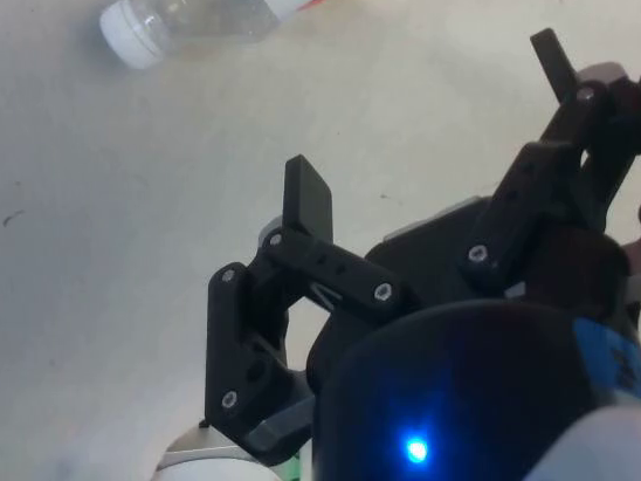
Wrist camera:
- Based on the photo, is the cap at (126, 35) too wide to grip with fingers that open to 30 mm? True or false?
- false
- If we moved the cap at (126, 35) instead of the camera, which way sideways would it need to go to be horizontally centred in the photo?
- right
